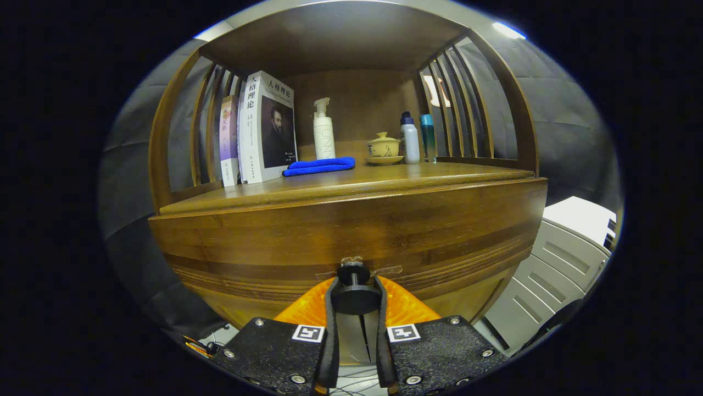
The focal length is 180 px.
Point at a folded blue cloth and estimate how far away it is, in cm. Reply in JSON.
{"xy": [319, 165], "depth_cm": 32.8}
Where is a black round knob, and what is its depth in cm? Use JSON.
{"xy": [355, 297], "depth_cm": 11.0}
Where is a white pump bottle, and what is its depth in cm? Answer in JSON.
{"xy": [323, 132], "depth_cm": 34.3}
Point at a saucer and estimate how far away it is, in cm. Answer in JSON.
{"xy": [385, 160], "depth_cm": 35.2}
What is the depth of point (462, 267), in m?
0.154
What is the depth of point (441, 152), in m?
0.416
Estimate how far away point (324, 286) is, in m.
0.125
